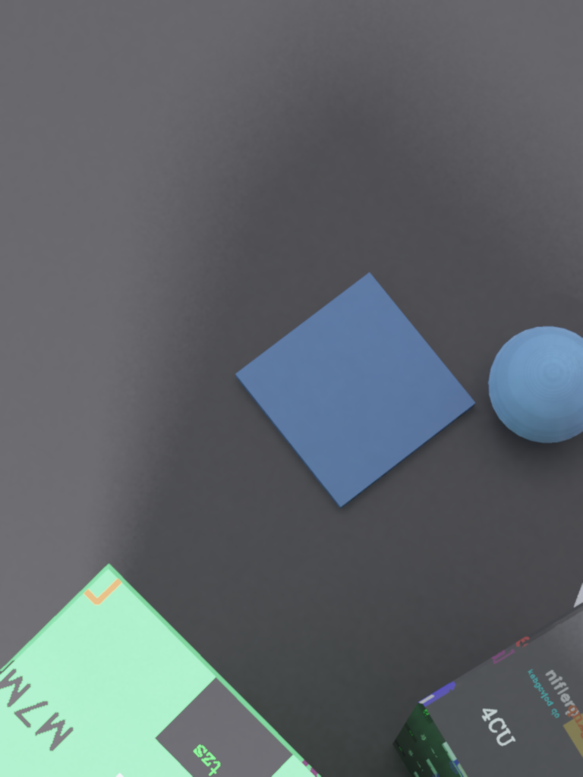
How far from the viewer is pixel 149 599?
2.367ft

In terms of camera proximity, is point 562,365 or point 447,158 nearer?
point 562,365

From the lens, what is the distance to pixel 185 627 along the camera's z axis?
720 millimetres

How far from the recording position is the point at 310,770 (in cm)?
43.1

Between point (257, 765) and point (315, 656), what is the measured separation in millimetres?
287

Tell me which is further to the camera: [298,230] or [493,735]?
[298,230]

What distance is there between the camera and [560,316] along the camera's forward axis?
2.425ft

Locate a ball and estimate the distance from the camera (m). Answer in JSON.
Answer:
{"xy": [540, 384], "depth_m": 0.698}

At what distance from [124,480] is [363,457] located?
0.076 m

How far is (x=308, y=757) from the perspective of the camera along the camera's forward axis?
2.333ft

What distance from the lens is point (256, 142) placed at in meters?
0.752

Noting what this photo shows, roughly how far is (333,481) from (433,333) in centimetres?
5.8

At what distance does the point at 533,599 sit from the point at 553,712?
0.182 m

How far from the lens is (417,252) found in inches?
29.28

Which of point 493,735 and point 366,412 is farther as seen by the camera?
point 366,412

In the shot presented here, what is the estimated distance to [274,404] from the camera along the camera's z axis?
72.9 cm

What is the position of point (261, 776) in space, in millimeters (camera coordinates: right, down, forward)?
(-6, 72, 431)

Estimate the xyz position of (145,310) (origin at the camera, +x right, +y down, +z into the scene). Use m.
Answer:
(-0.047, -0.025, 0.741)
